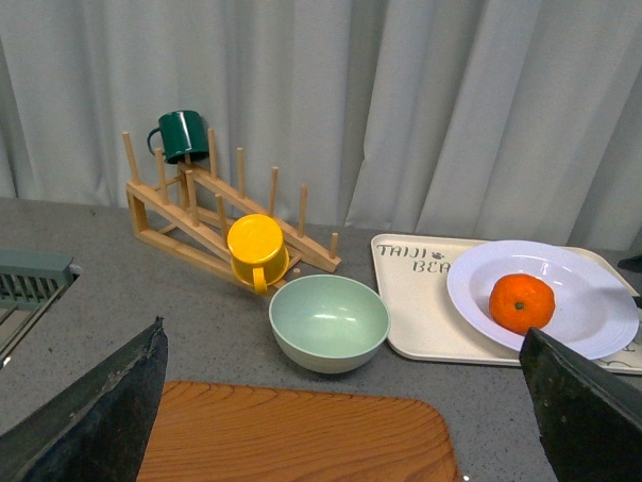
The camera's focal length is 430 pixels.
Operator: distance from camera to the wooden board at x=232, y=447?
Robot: 38.3 centimeters.
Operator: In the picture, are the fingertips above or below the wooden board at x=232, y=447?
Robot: Above.
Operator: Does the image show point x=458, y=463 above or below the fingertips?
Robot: Below.
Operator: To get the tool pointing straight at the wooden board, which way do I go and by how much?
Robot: Left 7.3 centimeters, down 27.1 centimeters.
